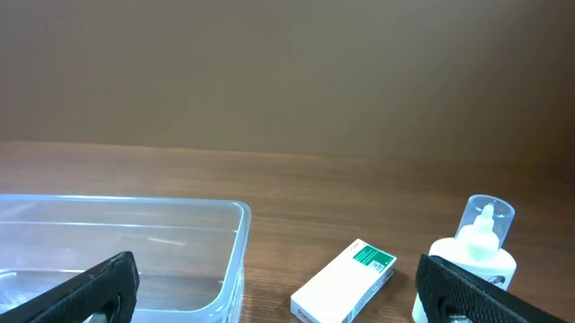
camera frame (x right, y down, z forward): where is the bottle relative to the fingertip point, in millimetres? (145, 35, 128)
